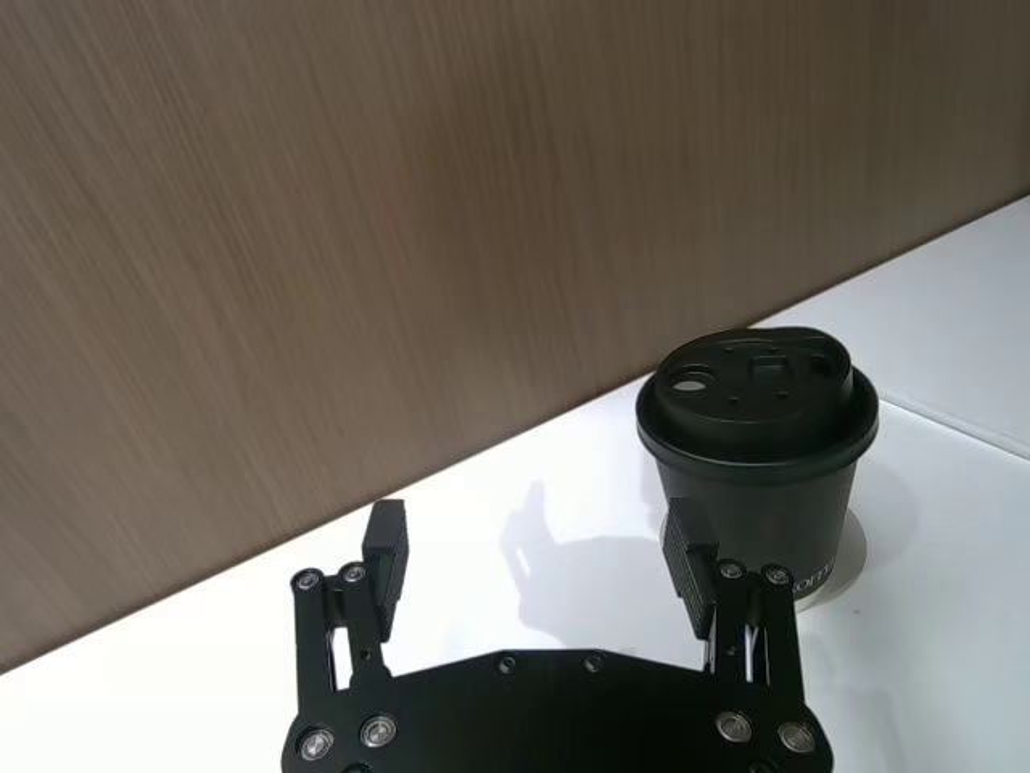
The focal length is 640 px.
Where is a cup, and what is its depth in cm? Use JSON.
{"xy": [757, 419], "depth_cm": 21.2}
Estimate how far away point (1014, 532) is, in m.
0.270
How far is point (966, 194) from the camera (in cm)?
56.2
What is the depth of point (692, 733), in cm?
10.4
